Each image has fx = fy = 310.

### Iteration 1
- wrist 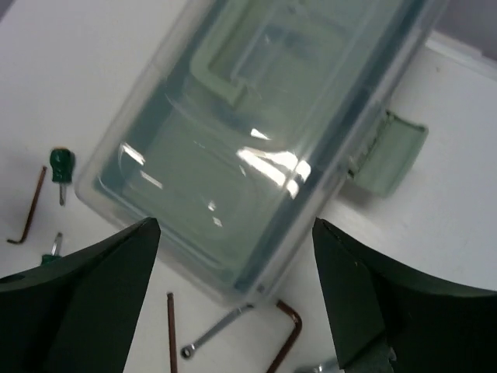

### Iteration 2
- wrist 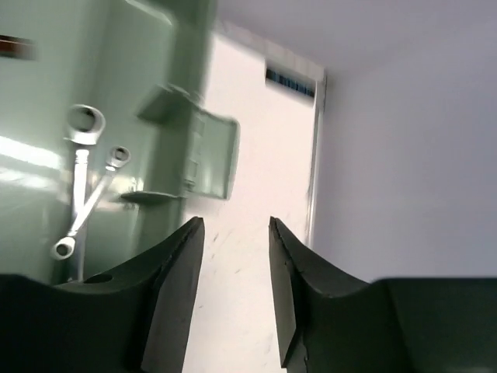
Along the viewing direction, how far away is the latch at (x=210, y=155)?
Approx. 12.9 inches

